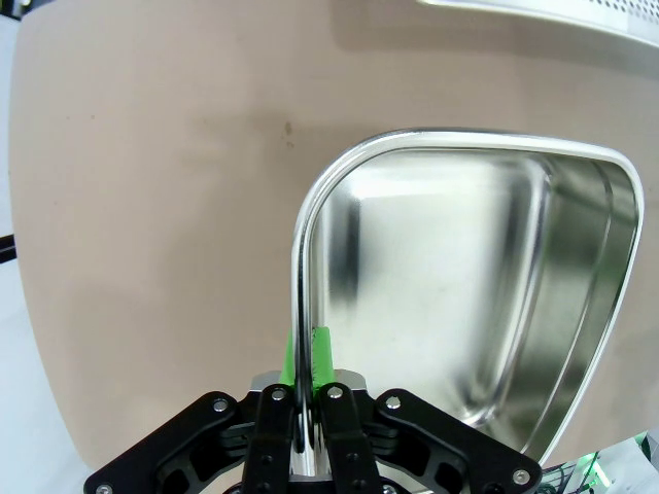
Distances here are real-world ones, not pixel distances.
(1) What's the spatial distance between the spot at pixel (511,34) and the spot at pixel (285,132)?
Solution: 23 cm.
(2) i need the depth for the spot at pixel (394,29)
Solution: 28 cm.
(3) Can you tell how far the spot at pixel (486,24) is from the camera?
Solution: 28 cm.
(4) Report the depth value at the spot at pixel (126,205).
Solution: 31 cm.
